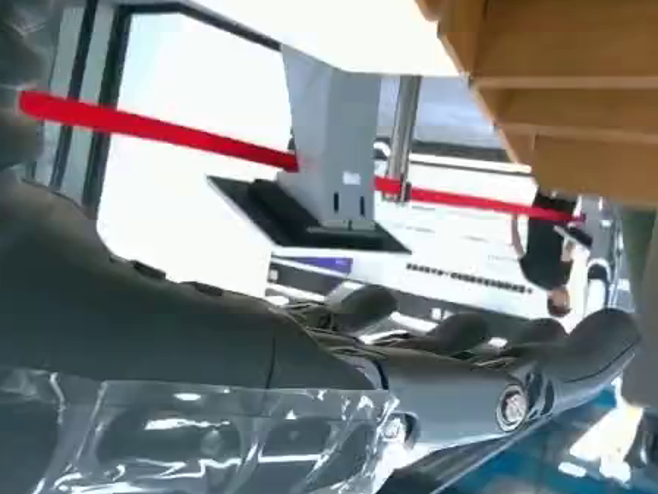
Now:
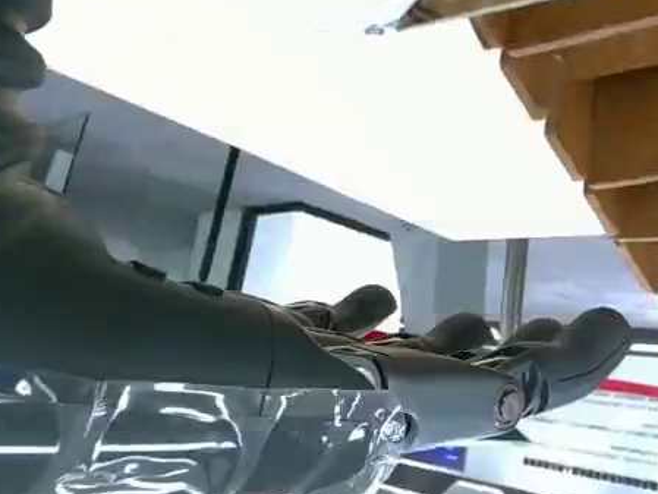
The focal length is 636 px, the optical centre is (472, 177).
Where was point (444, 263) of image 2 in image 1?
[338, 85]
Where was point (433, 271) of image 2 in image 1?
[325, 93]
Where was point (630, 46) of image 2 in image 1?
out of view
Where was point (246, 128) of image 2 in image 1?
out of view
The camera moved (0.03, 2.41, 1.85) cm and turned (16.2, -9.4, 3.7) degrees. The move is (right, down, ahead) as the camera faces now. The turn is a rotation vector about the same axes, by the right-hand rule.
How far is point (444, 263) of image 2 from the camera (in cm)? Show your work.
In image 1: (338, 85)
Lens distortion: small
Corrected for the turn = (338, 85) rotated by (-16.2, 9.4, -3.7) degrees = (445, 272)
Parallax in y = 272 - 263 = 9 px, too small to triangulate
Estimated depth ≈ 163.5 cm
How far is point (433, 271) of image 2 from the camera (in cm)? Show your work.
In image 1: (325, 93)
Lens distortion: small
Corrected for the turn = (325, 93) rotated by (-16.2, 9.4, -3.7) degrees = (433, 280)
Parallax in y = 280 - 271 = 9 px, too small to triangulate
Estimated depth ≈ 161.4 cm
